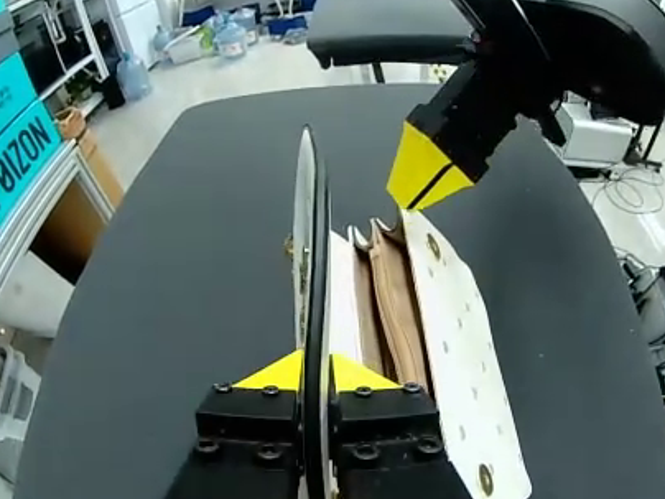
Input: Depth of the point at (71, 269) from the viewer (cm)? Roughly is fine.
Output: 97
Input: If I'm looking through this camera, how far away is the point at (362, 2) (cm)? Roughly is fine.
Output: 125
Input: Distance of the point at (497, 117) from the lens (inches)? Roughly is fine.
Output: 6
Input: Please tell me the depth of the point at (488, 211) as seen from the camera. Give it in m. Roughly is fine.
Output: 0.40
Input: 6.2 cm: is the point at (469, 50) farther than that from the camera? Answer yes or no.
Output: Yes.
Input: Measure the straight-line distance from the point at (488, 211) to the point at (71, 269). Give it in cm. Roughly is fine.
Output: 124
